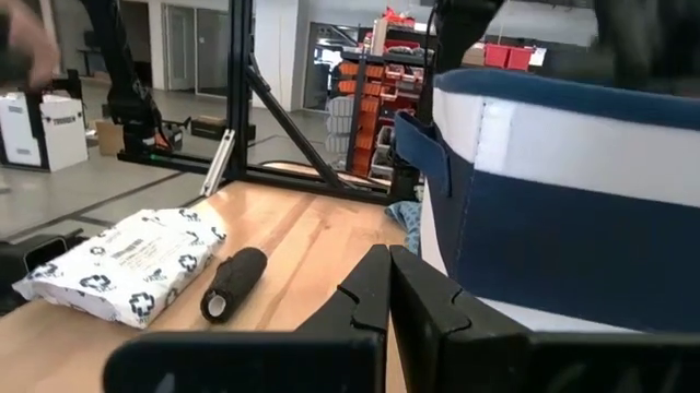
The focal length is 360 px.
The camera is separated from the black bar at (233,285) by 37 cm.
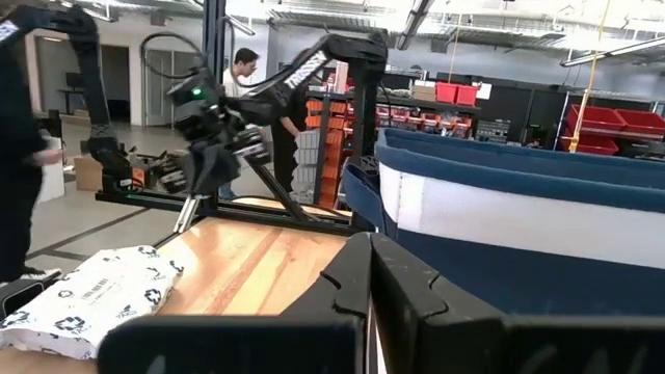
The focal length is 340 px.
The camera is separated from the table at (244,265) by 58 cm.
